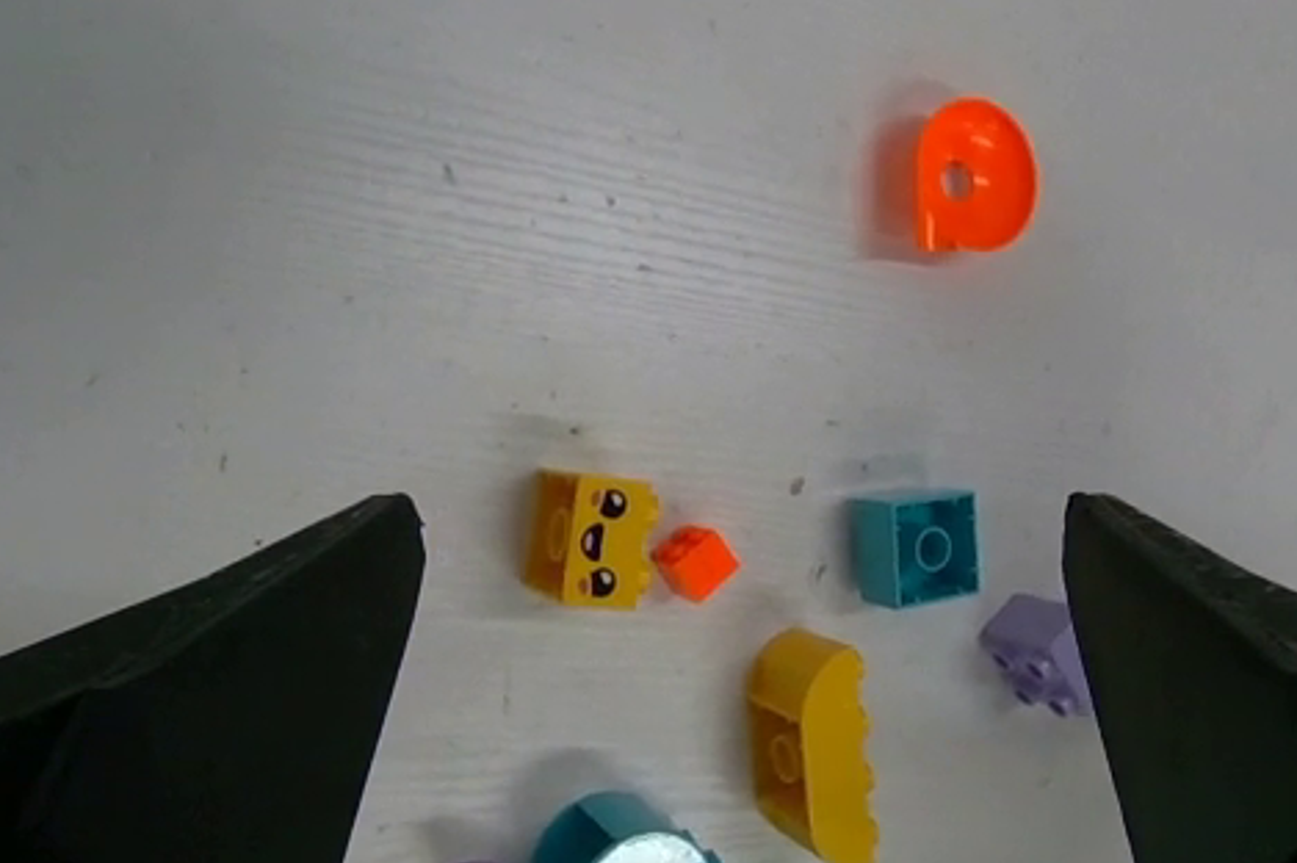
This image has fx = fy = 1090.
Operator: From the camera's view, is the claim 'the yellow face block at (593,521) is not left of the teal block at (913,537)' mistaken?
[a] yes
[b] no
Robot: [a] yes
Operator: To widen the gap between the teal block at (913,537) and the yellow face block at (593,521) by nudging only the yellow face block at (593,521), which side of the yellow face block at (593,521) do you touch, right or left, in the camera's view?
[a] right
[b] left
Robot: [a] right
